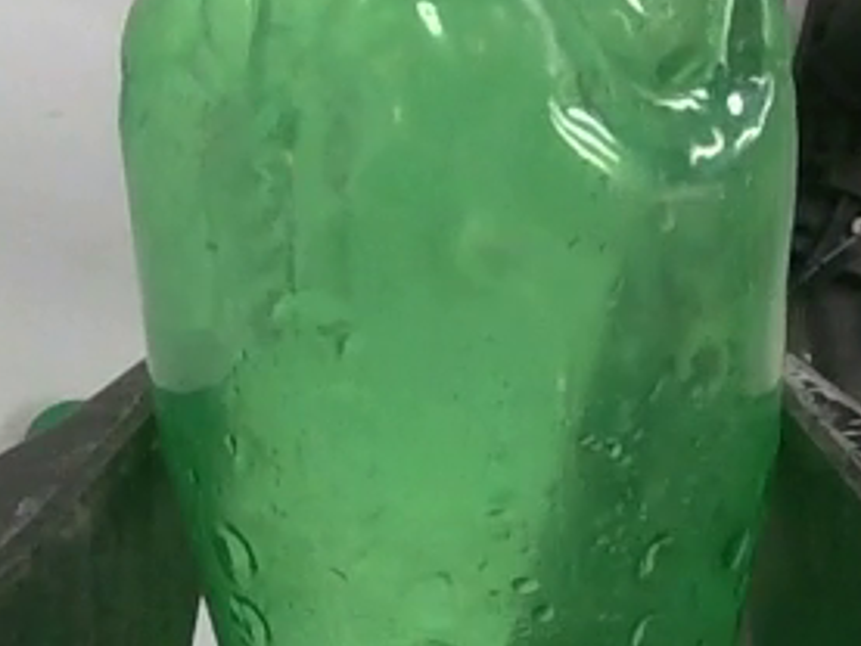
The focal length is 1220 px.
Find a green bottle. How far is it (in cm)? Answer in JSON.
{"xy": [461, 125], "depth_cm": 9.7}
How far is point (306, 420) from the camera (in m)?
0.108
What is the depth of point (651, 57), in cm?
10.1
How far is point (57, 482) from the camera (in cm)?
9.8
